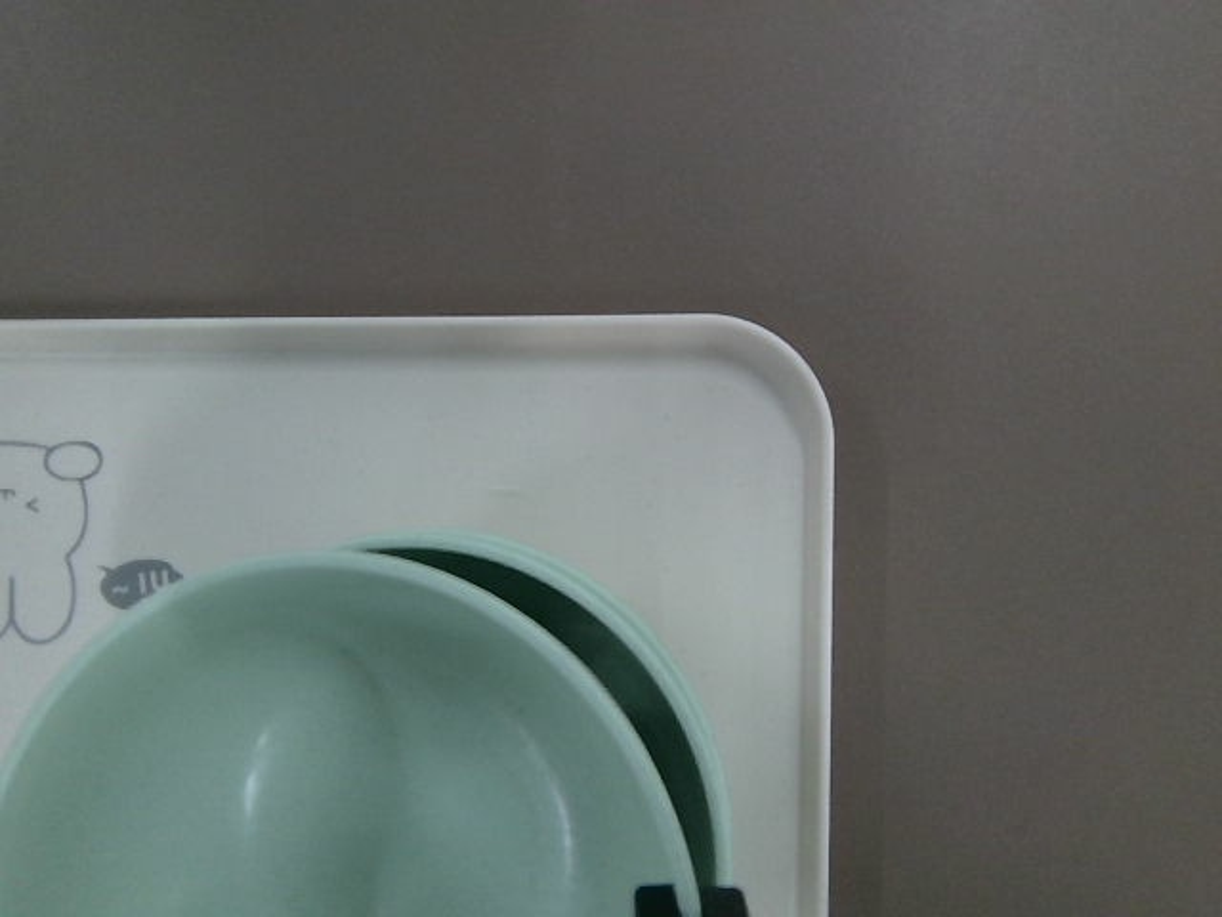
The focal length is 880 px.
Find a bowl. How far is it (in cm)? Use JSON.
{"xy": [329, 734], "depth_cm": 21.0}
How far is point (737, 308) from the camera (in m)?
0.248
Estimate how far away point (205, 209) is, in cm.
26.9
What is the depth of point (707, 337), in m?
0.244
